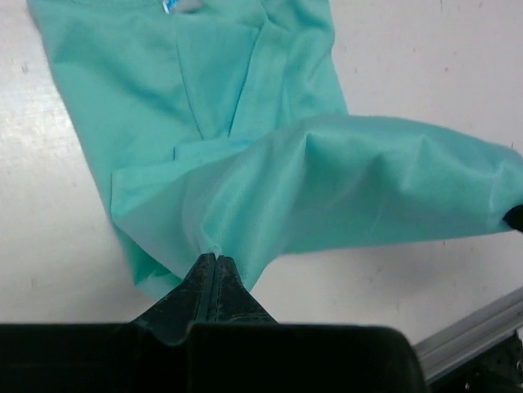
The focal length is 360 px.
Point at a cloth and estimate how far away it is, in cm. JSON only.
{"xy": [223, 146], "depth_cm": 29.7}
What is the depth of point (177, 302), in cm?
9.5
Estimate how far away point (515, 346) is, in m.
0.481
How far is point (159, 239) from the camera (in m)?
0.233
